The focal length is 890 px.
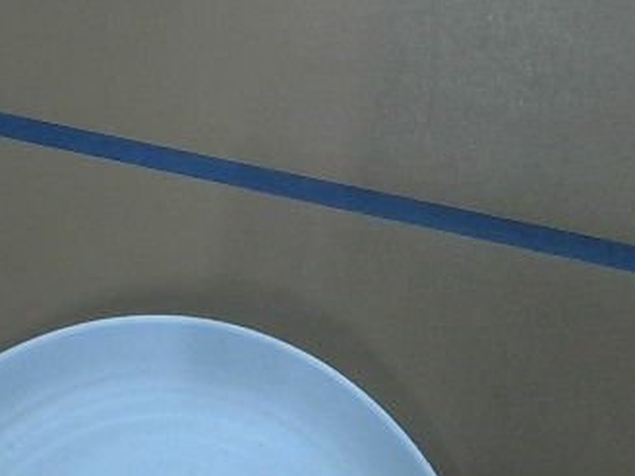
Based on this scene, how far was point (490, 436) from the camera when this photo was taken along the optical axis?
0.325m

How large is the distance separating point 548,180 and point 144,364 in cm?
16.7

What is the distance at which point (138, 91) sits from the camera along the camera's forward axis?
0.367m

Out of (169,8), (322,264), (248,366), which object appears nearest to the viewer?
(248,366)

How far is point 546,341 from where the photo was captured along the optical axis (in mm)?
331

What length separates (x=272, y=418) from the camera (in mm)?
322

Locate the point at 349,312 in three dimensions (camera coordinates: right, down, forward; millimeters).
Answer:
(12, 28, 340)

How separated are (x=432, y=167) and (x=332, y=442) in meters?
0.112

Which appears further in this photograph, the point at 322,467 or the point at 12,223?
the point at 12,223

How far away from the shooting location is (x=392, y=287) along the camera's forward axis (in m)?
0.341

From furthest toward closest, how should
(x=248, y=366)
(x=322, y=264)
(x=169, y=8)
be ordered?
1. (x=169, y=8)
2. (x=322, y=264)
3. (x=248, y=366)

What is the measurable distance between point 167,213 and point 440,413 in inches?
5.09

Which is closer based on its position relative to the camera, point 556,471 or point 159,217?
point 556,471

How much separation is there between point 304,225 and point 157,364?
77mm

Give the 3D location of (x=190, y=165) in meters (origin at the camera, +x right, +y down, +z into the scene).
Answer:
(-0.051, -0.029, 0.358)

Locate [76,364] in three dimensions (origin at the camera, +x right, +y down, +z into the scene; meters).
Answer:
(-0.085, 0.045, 0.321)

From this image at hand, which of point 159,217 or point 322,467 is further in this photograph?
point 159,217

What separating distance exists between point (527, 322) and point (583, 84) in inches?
3.91

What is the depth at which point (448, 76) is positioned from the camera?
0.359 m

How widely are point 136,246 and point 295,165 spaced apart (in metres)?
0.070

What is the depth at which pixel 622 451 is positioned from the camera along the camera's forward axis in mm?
320

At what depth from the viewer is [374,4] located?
36.9 cm

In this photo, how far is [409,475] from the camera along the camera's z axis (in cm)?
30.1
